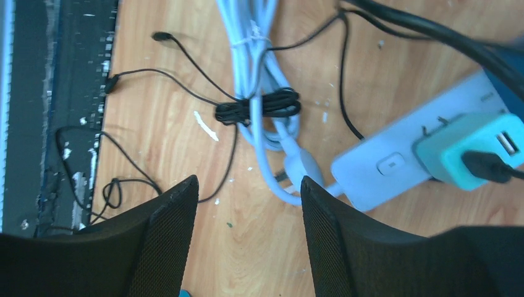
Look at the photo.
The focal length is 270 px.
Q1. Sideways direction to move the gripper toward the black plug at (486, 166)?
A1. right

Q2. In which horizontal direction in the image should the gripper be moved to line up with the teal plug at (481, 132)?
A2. right

